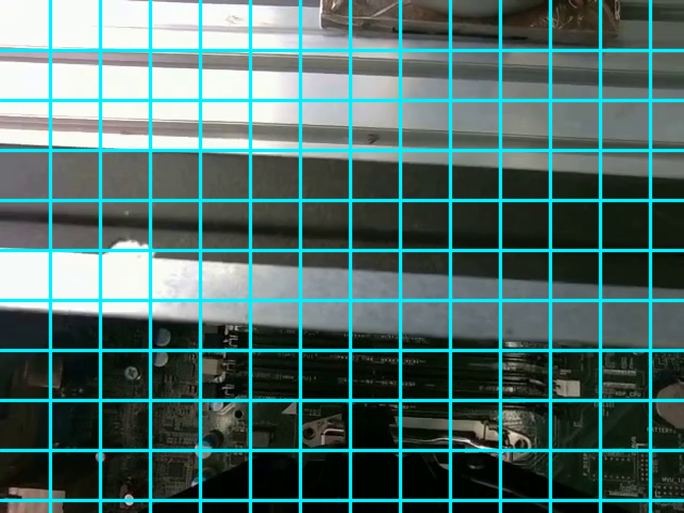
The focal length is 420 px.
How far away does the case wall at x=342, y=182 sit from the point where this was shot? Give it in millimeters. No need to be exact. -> 47 millimeters
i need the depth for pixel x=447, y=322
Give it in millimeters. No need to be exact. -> 46 millimeters
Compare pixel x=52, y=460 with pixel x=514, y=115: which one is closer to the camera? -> pixel x=52, y=460
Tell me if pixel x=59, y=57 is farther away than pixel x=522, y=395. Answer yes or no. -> yes
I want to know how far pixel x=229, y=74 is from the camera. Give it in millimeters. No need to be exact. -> 233 millimeters
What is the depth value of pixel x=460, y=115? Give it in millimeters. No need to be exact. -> 230 millimeters
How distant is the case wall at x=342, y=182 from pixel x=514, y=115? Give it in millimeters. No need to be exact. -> 217 millimeters
